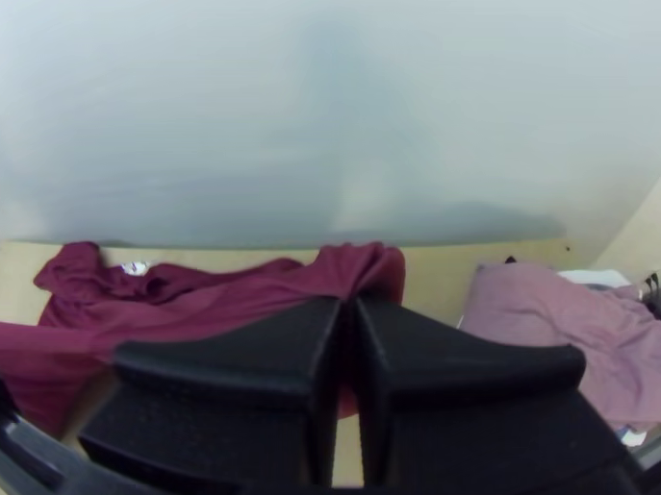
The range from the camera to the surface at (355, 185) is 42.6 centimeters.
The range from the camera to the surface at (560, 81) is 28.4 centimeters.
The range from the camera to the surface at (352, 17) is 24.7 centimeters.
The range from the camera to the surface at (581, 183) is 42.6 centimeters.
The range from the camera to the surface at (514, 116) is 33.3 centimeters.
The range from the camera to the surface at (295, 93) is 31.3 centimeters.
